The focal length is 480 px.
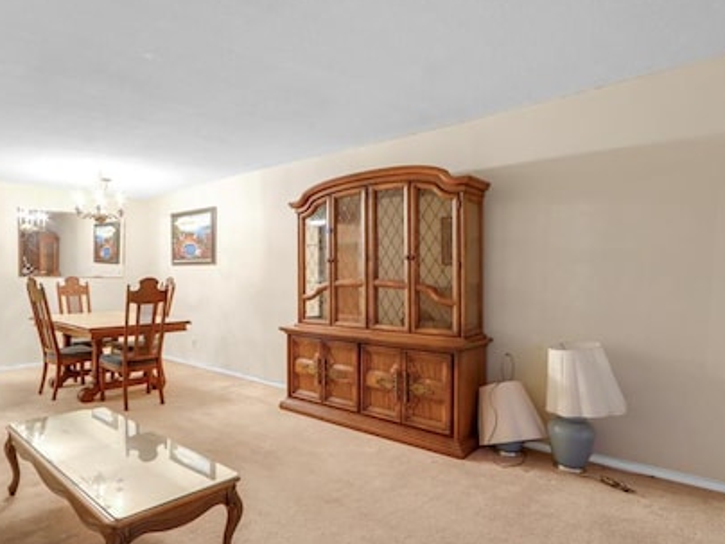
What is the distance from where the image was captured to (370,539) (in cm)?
214

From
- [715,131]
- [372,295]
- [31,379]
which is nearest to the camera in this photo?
[715,131]

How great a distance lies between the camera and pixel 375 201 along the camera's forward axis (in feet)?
12.2

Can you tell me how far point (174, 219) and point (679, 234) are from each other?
17.6 feet

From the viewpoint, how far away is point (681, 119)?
2986mm

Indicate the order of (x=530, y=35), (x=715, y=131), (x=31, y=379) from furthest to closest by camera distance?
(x=31, y=379), (x=715, y=131), (x=530, y=35)

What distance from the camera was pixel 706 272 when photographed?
115 inches

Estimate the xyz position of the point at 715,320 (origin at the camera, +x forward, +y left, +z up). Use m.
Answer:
(2.89, -1.85, -0.27)

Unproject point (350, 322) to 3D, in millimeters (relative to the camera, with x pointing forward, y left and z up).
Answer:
(3848, 115, -400)

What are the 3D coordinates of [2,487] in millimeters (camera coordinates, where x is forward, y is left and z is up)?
(2330, 1941, -1164)

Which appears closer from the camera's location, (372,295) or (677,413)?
(677,413)

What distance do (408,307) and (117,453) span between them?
84.2 inches

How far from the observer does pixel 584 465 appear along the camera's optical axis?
3038 mm

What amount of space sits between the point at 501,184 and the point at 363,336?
1457mm

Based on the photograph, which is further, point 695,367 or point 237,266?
point 237,266

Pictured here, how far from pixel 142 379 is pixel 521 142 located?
372cm

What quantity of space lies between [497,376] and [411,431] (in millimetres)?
736

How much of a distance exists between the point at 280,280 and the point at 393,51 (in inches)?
114

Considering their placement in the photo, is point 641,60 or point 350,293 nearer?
point 641,60

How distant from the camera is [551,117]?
3402 mm

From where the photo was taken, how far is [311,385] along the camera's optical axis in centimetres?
401

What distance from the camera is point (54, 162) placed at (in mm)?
4393

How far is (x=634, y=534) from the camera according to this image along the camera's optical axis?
2.35 meters
